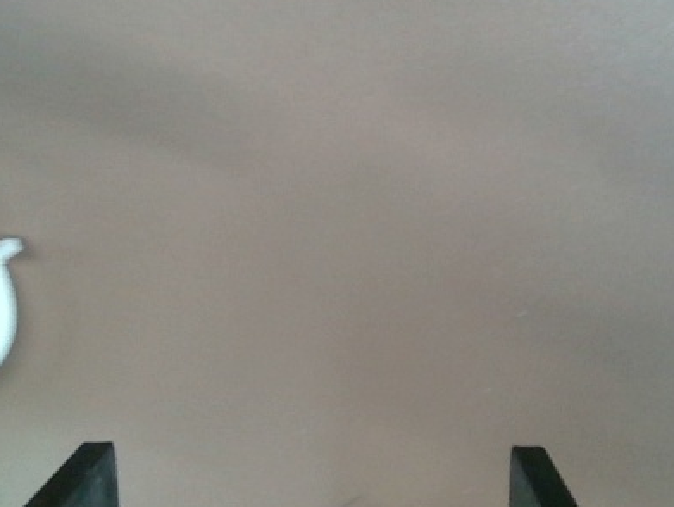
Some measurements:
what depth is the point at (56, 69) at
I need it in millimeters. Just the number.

339

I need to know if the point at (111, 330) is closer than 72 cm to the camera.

Yes

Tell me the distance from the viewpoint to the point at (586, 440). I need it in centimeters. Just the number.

42.1

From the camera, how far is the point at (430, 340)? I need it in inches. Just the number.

15.6

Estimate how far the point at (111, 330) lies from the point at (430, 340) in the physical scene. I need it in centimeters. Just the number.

19.1

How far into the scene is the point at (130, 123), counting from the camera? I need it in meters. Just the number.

0.349

